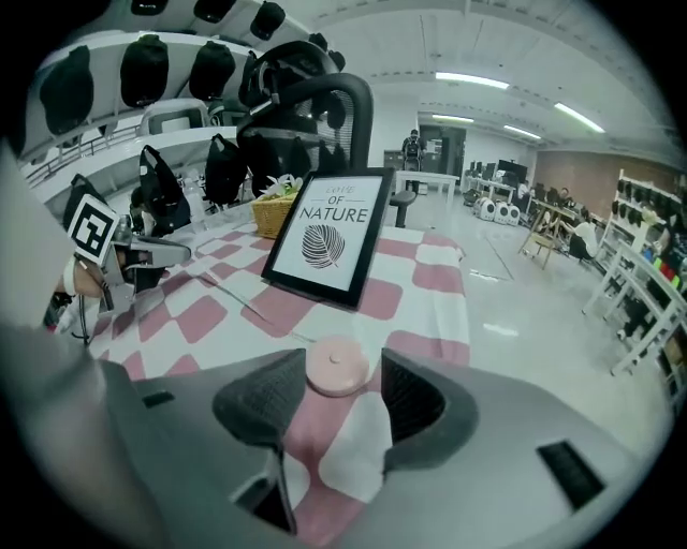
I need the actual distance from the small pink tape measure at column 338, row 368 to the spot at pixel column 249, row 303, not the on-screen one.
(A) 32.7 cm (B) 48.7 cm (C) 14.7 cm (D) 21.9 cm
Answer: C
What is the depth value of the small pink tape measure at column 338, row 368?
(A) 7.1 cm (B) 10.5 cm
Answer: B
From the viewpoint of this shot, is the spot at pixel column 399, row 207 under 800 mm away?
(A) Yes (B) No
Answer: A
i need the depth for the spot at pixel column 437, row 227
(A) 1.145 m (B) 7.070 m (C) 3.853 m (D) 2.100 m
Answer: D
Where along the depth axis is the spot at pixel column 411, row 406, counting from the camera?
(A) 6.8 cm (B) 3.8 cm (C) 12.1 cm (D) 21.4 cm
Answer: A
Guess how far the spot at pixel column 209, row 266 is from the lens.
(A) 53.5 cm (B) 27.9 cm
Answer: B
